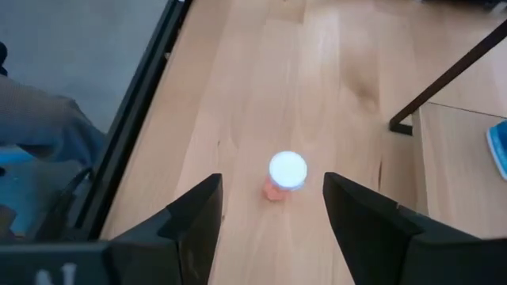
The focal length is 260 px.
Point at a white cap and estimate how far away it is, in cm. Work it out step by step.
Pixel: (287, 165)
Endpoints: (288, 151), (288, 189)
Size in the image = 189 − 151 = 38 px
True size ≈ 2.7 cm
Depth = focal length × true size ÷ size in the image = 260 × 2.7 ÷ 38 = 18.5 cm
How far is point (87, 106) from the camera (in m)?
1.103
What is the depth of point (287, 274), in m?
0.205
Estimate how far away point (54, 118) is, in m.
0.545
